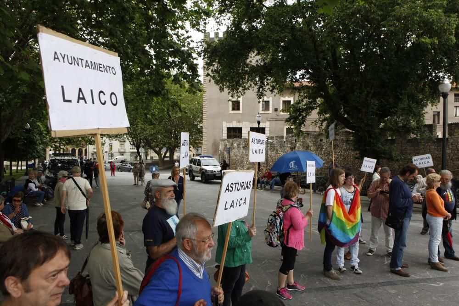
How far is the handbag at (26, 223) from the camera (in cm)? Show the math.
Opposite edges: (25, 216), (27, 229)
True size ~ 25.7 cm
Apparent size = sqrt((27 - 25)**2 + (229 - 216)**2) = 13 px
Focal length ~ 340 px
Distance = focal length * true size / apparent size = 340 * 25.7 / 13 = 672.2 cm
